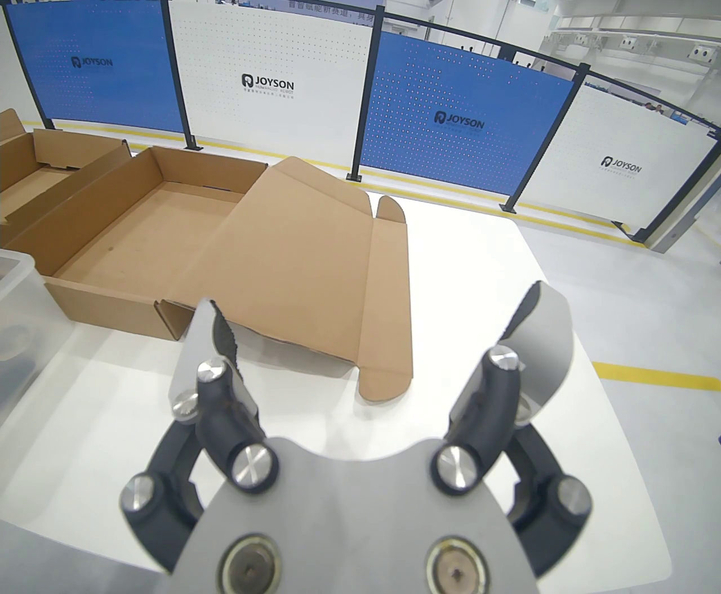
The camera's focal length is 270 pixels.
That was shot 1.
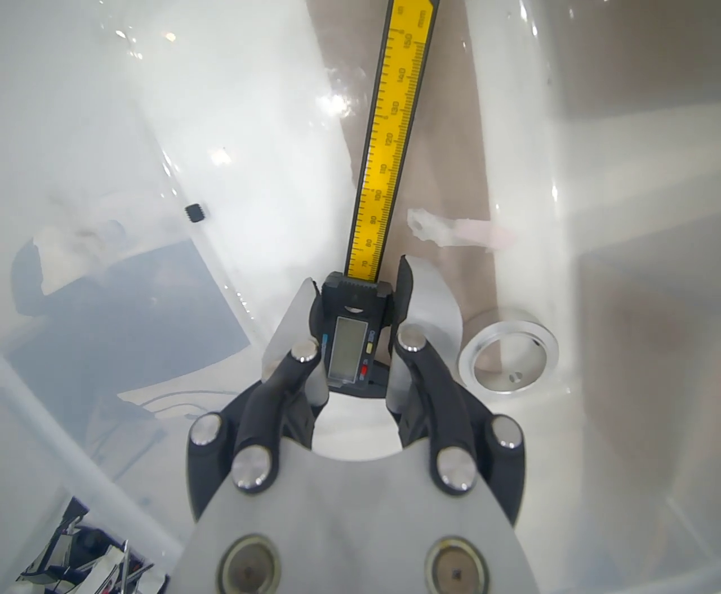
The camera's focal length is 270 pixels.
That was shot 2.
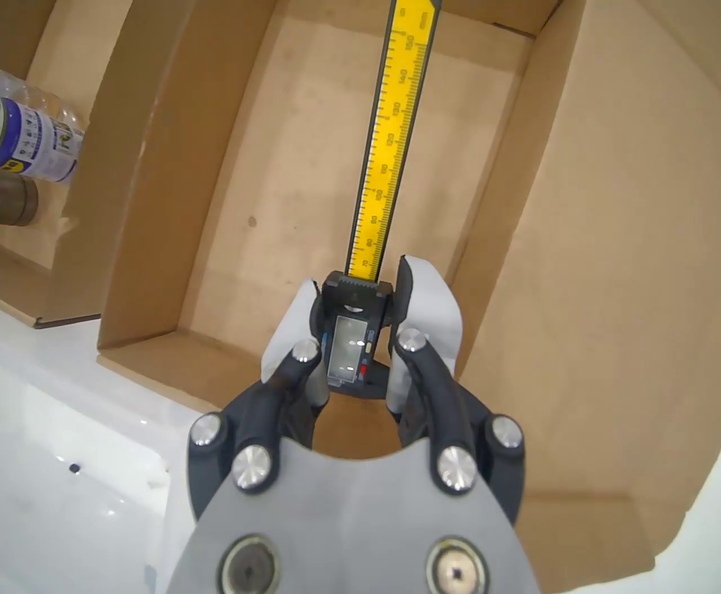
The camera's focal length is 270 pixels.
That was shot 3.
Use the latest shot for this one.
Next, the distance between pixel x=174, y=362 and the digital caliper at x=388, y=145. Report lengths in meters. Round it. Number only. 0.2
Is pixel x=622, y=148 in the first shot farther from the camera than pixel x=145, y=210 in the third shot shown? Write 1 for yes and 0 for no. 1
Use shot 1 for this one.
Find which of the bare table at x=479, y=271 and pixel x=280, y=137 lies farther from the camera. pixel x=280, y=137
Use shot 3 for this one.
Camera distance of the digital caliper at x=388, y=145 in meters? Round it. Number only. 0.1
